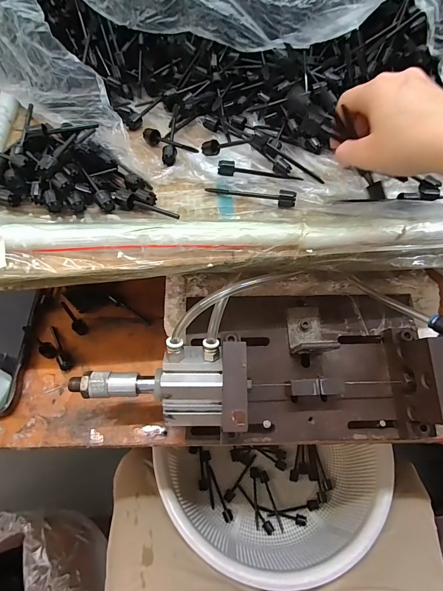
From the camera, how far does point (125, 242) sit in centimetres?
26.8

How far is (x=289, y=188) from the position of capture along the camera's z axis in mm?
322

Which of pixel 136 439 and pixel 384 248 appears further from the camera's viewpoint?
pixel 136 439

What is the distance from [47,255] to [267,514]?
519 mm

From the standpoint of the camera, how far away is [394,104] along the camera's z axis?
0.22 metres

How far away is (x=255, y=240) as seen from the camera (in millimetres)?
270

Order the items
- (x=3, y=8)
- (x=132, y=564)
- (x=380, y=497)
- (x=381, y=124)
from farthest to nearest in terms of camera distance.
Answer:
(x=380, y=497), (x=132, y=564), (x=3, y=8), (x=381, y=124)

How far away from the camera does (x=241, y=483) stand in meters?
0.55

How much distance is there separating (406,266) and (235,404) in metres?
0.19

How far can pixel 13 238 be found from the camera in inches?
10.58

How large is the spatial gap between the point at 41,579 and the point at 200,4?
75.7cm

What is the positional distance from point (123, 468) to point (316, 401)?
391 mm

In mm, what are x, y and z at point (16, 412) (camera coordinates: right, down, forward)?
(-216, 123, 341)

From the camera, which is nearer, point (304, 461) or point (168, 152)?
point (168, 152)

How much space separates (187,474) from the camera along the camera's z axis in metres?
0.55

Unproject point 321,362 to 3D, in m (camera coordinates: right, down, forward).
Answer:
(0.104, 0.069, 0.337)

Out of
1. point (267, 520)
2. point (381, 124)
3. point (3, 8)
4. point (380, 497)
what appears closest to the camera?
point (381, 124)

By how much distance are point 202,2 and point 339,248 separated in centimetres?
29.7

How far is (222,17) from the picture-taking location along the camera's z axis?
0.34m

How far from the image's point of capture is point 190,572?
0.40 meters

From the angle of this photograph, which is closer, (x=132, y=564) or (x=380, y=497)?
(x=132, y=564)

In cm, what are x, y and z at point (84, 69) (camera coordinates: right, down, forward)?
(-13.2, -21.9, 31.4)

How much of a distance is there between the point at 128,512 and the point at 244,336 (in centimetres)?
33.3
